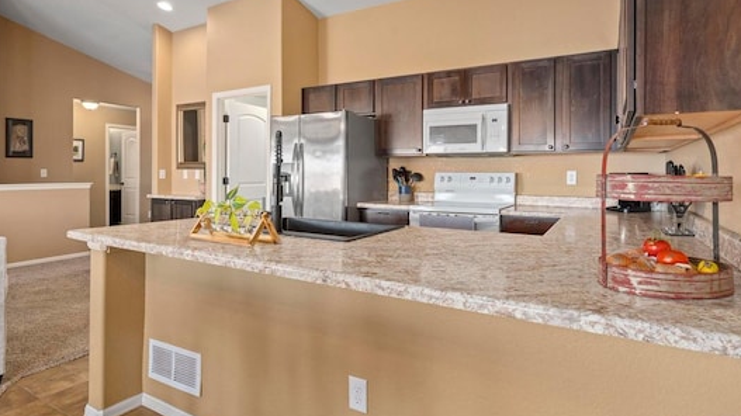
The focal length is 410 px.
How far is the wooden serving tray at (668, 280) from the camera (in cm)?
85.4
